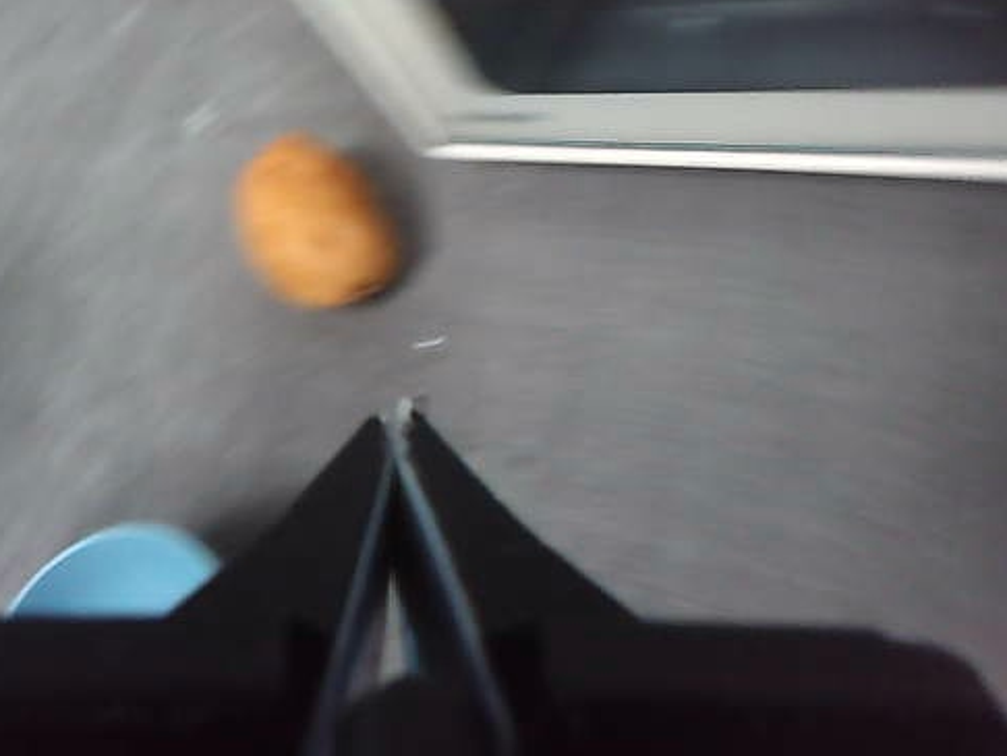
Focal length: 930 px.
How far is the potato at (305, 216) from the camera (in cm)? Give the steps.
Physical size: about 8.4 cm
Edge pixels: (253, 158), (374, 294)
Size in the image = sqrt((374 - 253)^2 + (294 - 158)^2) = 182 px
Depth = focal length * physical size / size in the image = 930 * 8.4 / 182 = 42.9 cm
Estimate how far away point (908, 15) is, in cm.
27.4
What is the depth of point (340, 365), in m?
0.42
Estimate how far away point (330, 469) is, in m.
0.11
